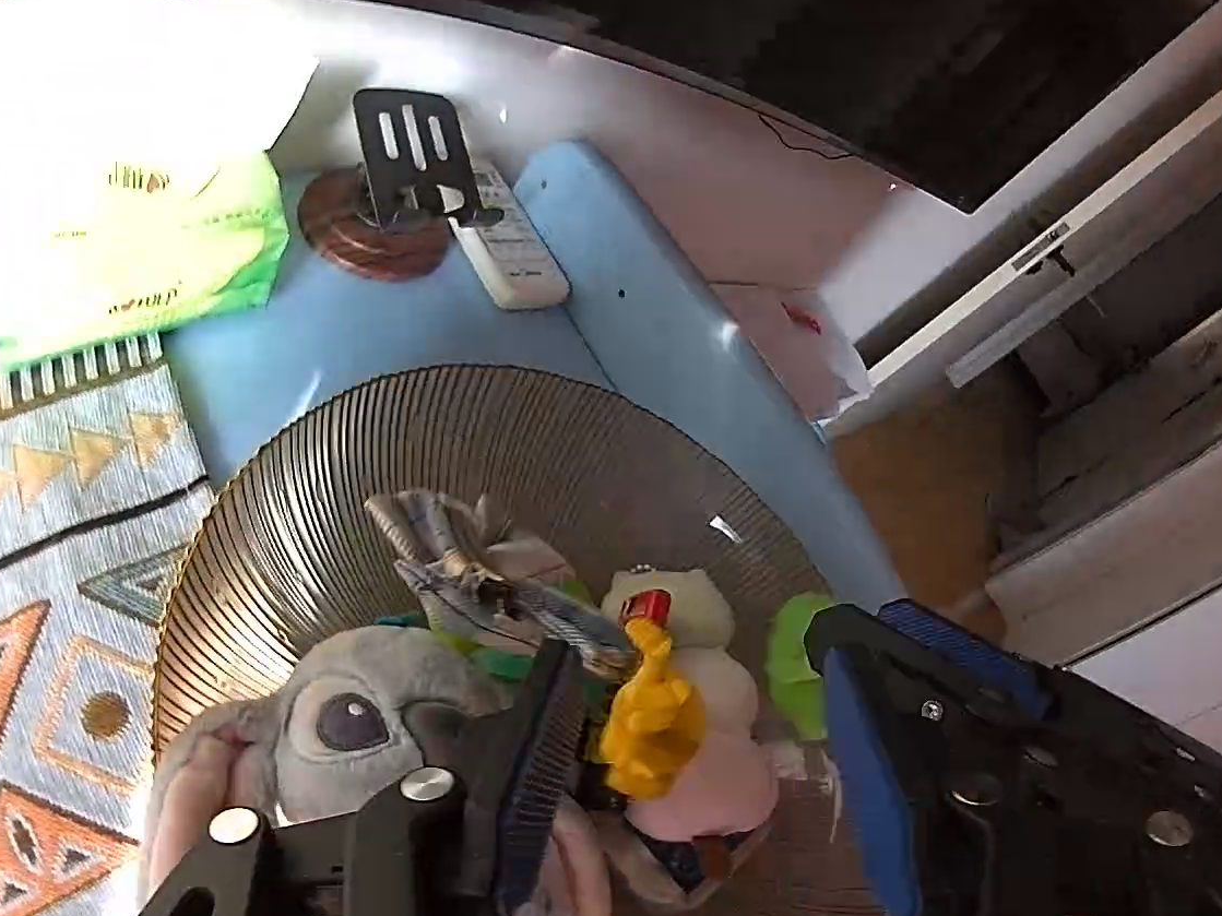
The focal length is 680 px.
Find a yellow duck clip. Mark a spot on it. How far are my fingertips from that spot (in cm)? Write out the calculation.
Where the fingertips would meet: pixel (696, 667), depth ≈ 13.1 cm
Yellow duck clip: pixel (652, 722), depth ≈ 20.0 cm
Ahead = object depth - fingertip depth = 20.0 - 13.1 = 6.9 cm
Right of the fingertips ≈ -1.4 cm
Down from the fingertips ≈ 3.7 cm
Distance = √(ahead² + right² + down²) = √(6.9² + (-1.4)² + 3.7²) = 8.0 cm
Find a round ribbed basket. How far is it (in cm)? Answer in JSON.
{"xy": [357, 471], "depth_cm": 19.7}
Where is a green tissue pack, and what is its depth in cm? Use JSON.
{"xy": [150, 252], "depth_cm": 17.6}
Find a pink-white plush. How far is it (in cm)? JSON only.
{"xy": [718, 744], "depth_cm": 21.8}
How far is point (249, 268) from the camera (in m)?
0.217
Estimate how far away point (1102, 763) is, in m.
0.101
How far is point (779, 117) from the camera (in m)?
0.369
